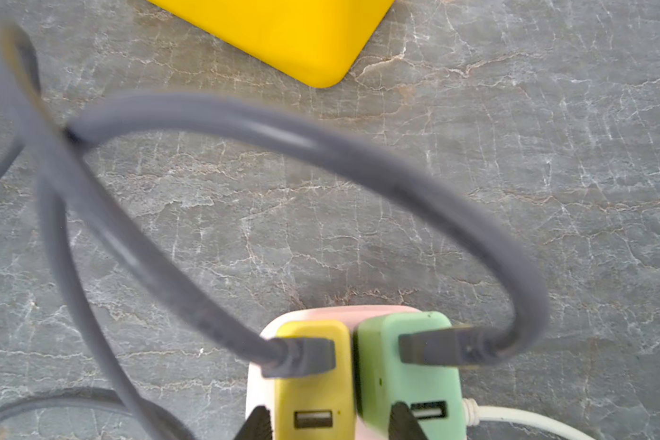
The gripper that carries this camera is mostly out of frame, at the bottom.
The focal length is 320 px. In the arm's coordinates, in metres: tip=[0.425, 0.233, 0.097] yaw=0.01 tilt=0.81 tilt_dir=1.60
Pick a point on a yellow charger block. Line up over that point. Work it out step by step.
Yellow charger block: pixel (316, 433)
Where the gripper would land: (326, 424)
Error right in the picture ≈ -0.003 m
Error up in the picture ≈ -0.003 m
Picture right, in the arm's axes = (cos(yaw), sin(yaw)) = (cos(0.01), sin(0.01)) = (1.000, 0.010)
Picture up, in the arm's axes = (-sin(yaw), cos(yaw)) = (-0.010, 1.000)
Move = error right × picture right + error up × picture up = -0.003 × (1.000, 0.010) + (-0.003) × (-0.010, 1.000) = (-0.003, -0.003) m
New position = tip + move = (0.425, 0.233) + (-0.003, -0.003) = (0.422, 0.230) m
Distance to move = √((-0.003)² + (-0.003)²) = 0.004 m
Already lined up (within 0.02 m)? 0.004 < 0.02, so yes
